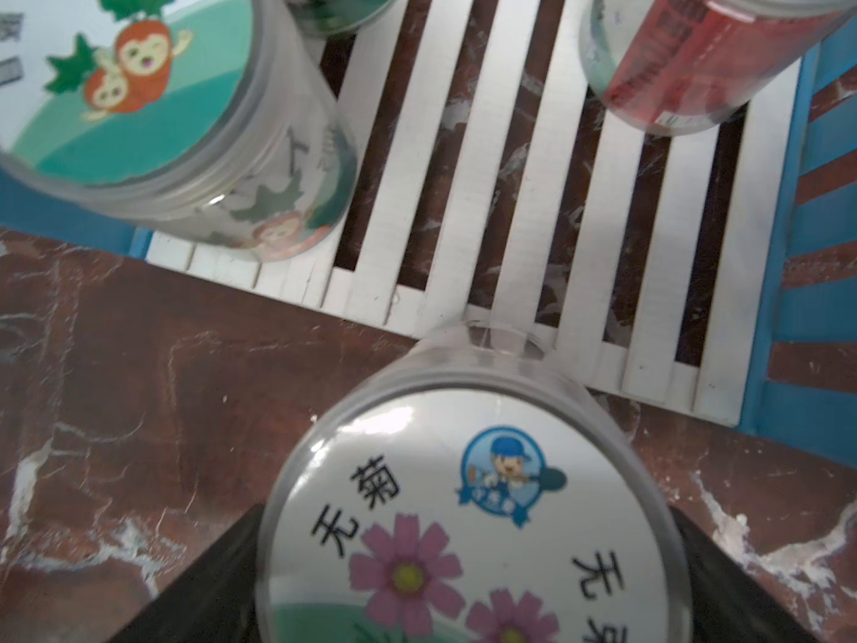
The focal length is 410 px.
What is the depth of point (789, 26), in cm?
12.1
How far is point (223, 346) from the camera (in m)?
0.201
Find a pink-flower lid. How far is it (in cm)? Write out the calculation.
Pixel: (463, 529)
Edge pixels: (269, 518), (649, 518)
Size in the image = 649 − 269 = 380 px
True size ≈ 7.0 cm
Distance = focal length × true size ÷ size in the image = 410 × 7.0 ÷ 380 = 7.6 cm
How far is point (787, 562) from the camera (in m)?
0.186
